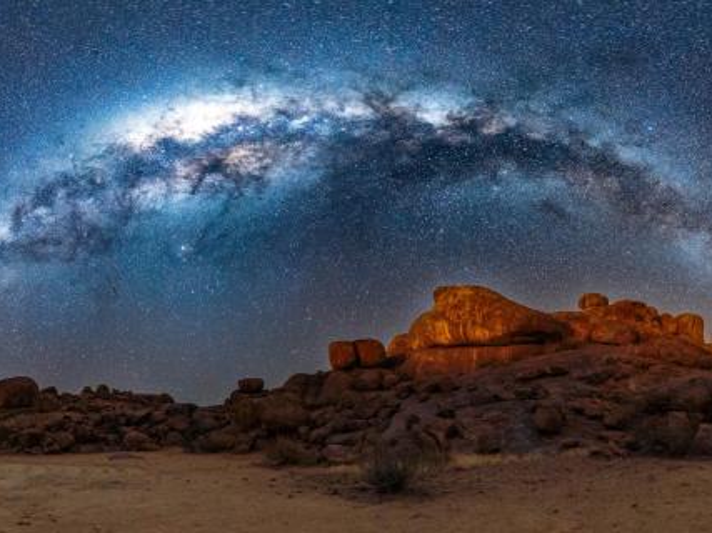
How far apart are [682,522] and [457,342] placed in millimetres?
16725

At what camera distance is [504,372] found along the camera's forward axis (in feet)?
78.0

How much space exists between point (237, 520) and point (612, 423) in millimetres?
10284

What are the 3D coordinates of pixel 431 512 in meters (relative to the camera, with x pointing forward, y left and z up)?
(11.79, -1.18, -3.85)

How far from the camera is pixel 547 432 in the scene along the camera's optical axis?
58.9ft

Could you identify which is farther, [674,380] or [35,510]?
[674,380]

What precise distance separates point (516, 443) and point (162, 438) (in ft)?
38.0

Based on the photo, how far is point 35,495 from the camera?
44.1 feet

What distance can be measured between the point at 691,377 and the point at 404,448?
919cm

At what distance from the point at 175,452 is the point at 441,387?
813cm

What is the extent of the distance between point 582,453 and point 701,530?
6.73 m

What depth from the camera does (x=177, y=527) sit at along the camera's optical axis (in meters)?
11.1

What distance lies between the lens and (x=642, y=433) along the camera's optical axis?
16330 millimetres

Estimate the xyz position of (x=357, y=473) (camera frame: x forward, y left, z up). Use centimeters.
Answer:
(1592, -4, -438)

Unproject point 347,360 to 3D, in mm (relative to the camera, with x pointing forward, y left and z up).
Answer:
(27901, 300, -3485)

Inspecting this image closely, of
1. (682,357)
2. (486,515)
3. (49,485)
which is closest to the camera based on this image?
(486,515)

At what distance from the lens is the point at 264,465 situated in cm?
1870

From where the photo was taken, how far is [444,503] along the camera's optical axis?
12394 mm

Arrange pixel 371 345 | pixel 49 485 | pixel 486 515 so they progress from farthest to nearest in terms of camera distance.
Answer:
pixel 371 345 → pixel 49 485 → pixel 486 515

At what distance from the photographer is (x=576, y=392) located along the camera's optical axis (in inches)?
817

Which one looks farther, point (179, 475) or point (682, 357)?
point (682, 357)

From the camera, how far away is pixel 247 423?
2290cm
